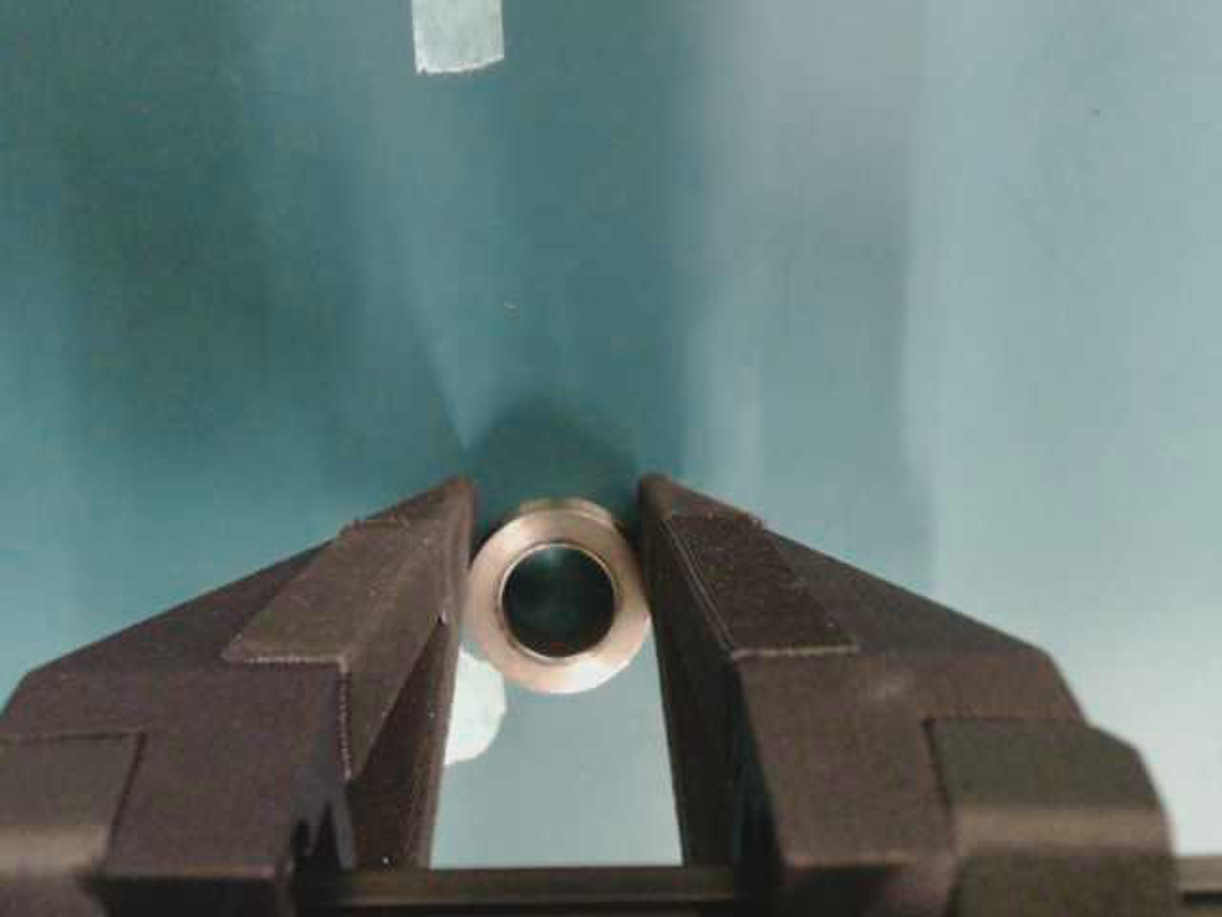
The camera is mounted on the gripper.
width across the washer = 2.4 centimeters
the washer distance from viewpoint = 16.0 centimeters
